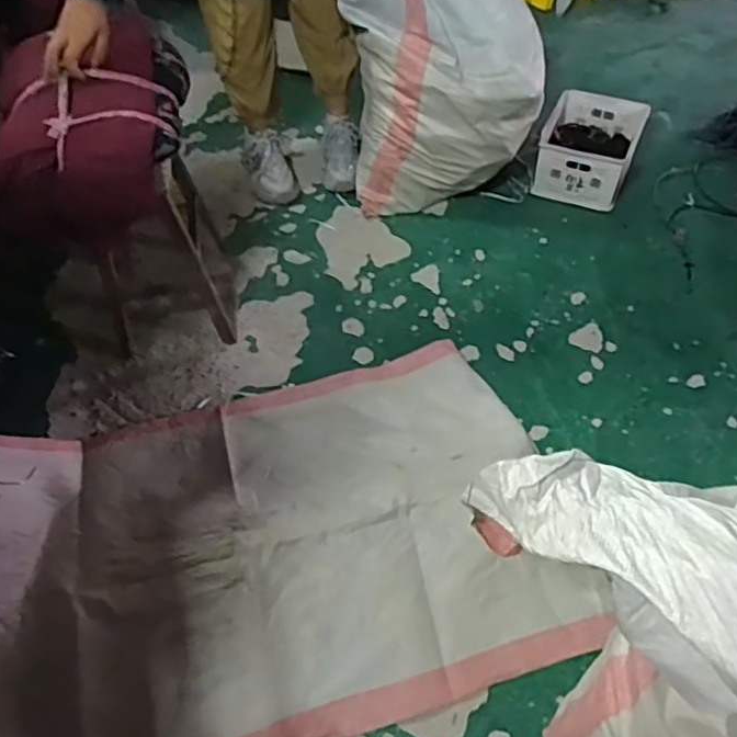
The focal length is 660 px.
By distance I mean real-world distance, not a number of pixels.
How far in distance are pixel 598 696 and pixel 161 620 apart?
2.311 feet

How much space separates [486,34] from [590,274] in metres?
0.56

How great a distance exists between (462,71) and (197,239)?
658 millimetres

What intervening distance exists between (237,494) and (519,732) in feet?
2.05

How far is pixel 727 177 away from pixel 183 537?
1.58 m

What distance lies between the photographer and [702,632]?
489 millimetres

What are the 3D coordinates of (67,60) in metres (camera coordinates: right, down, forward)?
(-0.470, -0.478, 1.066)

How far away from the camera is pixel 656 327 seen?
146.1 cm

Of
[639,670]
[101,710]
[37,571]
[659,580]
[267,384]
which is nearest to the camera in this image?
[659,580]

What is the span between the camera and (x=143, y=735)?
3.267 feet

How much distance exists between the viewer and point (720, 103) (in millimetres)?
1963

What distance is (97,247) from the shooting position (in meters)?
1.23

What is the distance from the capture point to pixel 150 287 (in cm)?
158.7

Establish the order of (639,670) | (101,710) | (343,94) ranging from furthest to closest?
(343,94)
(101,710)
(639,670)

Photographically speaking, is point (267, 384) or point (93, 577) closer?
point (93, 577)

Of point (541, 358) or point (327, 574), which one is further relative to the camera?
point (541, 358)

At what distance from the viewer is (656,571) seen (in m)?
0.50

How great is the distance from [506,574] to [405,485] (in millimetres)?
242

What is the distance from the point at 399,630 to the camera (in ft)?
3.55

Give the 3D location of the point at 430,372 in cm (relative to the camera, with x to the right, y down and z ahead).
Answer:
(12.9, 1.1, 137.8)

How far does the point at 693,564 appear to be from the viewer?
1.620ft

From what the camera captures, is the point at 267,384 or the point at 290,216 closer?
the point at 267,384

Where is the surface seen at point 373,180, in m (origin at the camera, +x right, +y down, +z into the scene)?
(0.013, -0.454, 1.638)
